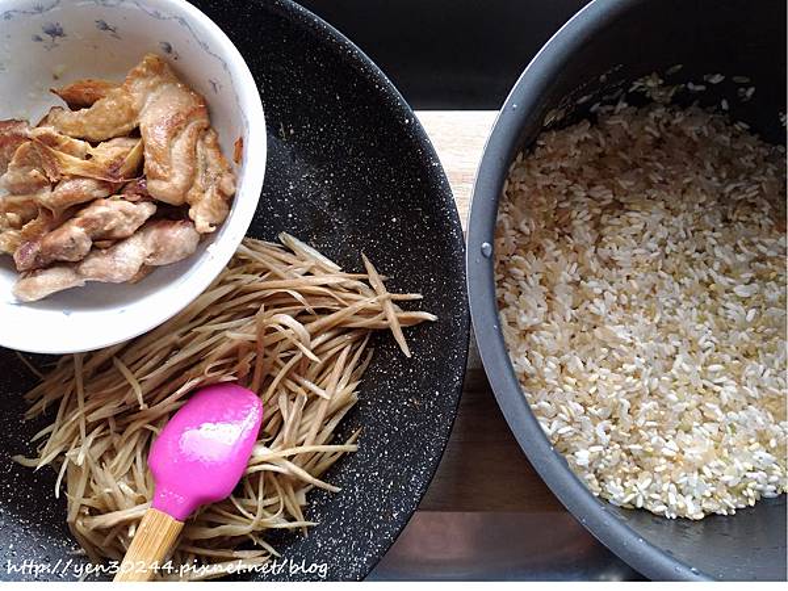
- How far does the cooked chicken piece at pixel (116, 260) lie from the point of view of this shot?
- 52.2 centimeters.
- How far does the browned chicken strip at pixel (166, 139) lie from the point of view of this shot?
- 53.0 centimeters.
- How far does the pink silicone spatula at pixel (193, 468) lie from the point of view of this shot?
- 53.1 centimeters.
